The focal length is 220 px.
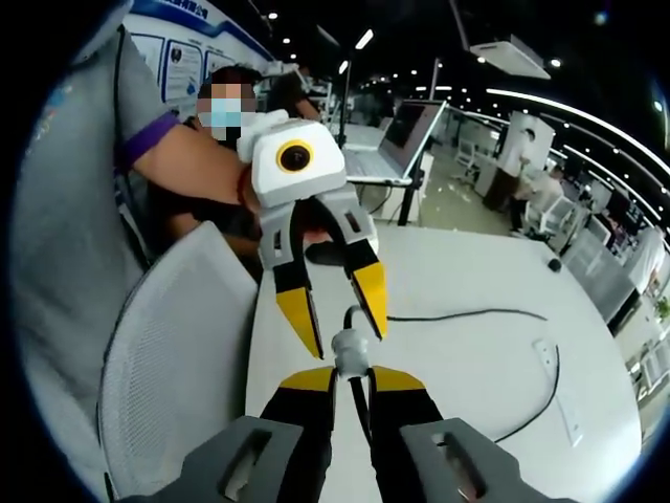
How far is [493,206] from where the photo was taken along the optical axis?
2.970m

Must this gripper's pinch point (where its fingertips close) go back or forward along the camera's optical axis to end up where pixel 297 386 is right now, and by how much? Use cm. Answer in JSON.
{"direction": "back", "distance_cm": 4.2}

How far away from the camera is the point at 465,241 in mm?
637

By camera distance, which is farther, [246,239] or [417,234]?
[246,239]

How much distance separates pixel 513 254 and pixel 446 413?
64.5 centimetres

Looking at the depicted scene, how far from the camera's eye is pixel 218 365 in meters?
0.262

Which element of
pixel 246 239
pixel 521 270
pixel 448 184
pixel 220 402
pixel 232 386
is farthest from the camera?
pixel 448 184

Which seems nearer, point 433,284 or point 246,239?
point 433,284

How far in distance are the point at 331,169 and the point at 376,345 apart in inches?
11.14

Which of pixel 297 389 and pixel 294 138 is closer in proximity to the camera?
pixel 297 389

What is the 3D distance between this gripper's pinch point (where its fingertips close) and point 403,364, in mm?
236

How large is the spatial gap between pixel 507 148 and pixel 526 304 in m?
3.448

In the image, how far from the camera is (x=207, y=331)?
0.878ft

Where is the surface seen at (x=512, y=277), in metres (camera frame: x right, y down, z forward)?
(0.501, 0.049, 0.528)

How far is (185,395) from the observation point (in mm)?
190

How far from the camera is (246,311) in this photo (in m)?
0.366

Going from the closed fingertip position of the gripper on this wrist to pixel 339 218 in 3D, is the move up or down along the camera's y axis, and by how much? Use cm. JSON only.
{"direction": "up", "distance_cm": 9.5}

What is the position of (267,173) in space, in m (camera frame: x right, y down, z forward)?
(-0.058, -0.065, 0.149)

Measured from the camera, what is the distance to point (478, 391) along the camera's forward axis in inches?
10.87

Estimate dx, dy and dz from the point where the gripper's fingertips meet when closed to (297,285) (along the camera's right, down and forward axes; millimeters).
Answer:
(-37, -45, 26)

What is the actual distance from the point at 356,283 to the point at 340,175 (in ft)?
0.288

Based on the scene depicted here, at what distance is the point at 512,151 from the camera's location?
2.338m

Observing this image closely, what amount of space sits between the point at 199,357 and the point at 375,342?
0.274 m

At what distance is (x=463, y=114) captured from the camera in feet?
12.254

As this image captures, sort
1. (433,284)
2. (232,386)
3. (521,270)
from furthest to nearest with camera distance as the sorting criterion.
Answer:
1. (521,270)
2. (433,284)
3. (232,386)

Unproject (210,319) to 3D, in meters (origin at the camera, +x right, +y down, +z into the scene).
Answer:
(-0.200, 0.087, 0.281)

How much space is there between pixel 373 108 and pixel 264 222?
16.995 ft
